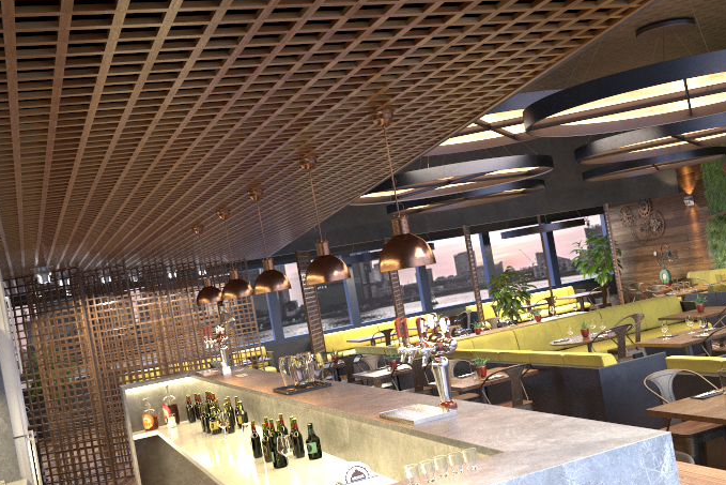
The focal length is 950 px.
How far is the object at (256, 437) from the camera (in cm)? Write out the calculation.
Edge pixels: (253, 421), (258, 458)
Actual size ≈ 25.5 cm
Size in the image = √((258 - 253)² + (458 - 421)²) = 37 px
Distance from the camera = focal length · actual size / size in the image = 950 · 25.5 / 37 = 654.7 cm
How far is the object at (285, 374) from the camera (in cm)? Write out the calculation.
Edge pixels: (282, 357), (289, 388)
Actual size ≈ 20.3 cm
Size in the image = √((289 - 282)² + (388 - 357)²) = 32 px
Distance from the camera = focal length · actual size / size in the image = 950 · 20.3 / 32 = 602.7 cm
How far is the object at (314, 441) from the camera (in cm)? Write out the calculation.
Edge pixels: (309, 422), (315, 459)
Actual size ≈ 24.0 cm
Size in the image = √((315 - 309)² + (459 - 422)²) = 37 px
Distance from the camera = focal length · actual size / size in the image = 950 · 24.0 / 37 = 616.2 cm
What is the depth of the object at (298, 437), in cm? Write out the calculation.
Edge pixels: (295, 419), (297, 458)
Actual size ≈ 25.7 cm
Size in the image = √((297 - 295)² + (458 - 419)²) = 39 px
Distance from the camera = focal length · actual size / size in the image = 950 · 25.7 / 39 = 626.0 cm
